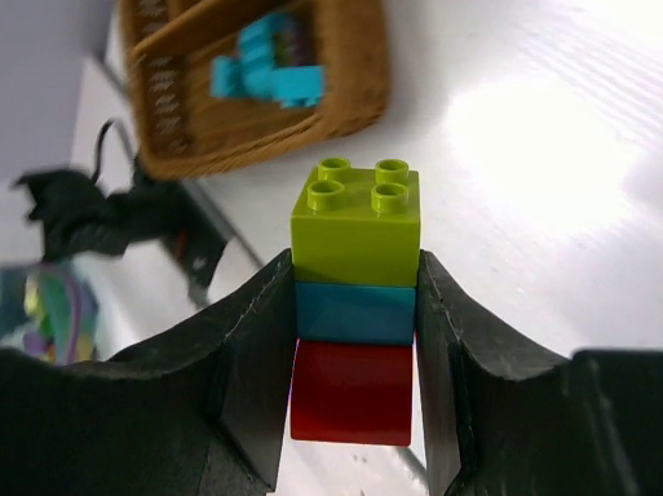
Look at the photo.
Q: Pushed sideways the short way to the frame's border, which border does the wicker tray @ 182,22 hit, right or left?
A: left
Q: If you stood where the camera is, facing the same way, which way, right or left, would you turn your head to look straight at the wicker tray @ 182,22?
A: left
